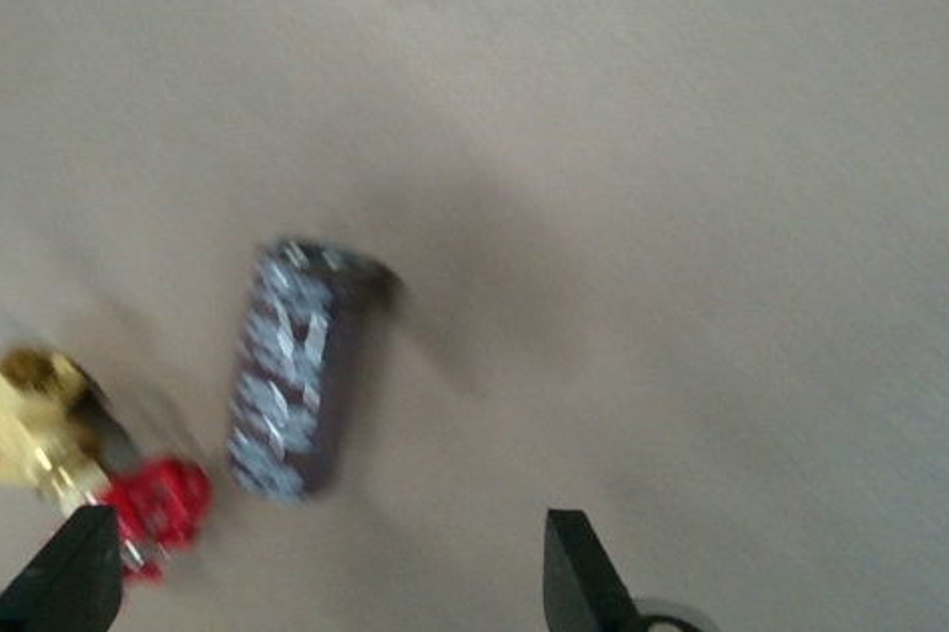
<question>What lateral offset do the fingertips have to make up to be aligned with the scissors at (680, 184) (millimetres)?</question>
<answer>Scissors not found</answer>
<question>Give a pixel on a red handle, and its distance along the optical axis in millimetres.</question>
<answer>(165, 504), 205 millimeters</answer>
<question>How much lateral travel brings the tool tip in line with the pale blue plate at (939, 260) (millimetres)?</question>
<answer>Not visible</answer>
